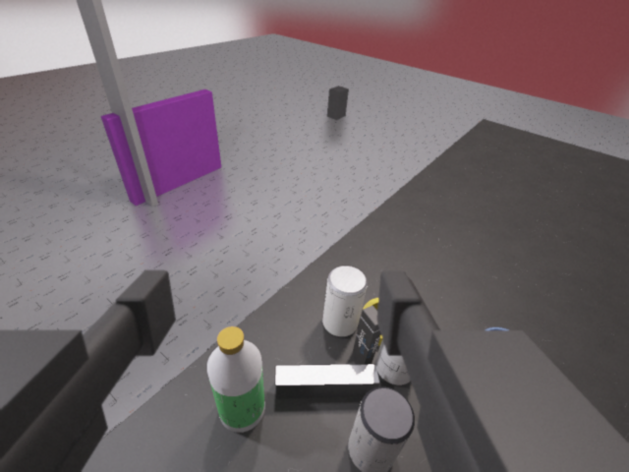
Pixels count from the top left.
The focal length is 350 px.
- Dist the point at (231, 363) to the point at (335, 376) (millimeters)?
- about 186 millimetres
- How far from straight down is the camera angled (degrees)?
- about 50 degrees
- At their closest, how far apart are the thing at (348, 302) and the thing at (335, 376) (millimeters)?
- about 77 millimetres
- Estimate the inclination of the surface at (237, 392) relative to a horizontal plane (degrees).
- about 89 degrees
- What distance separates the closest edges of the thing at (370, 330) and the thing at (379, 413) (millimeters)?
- about 92 millimetres
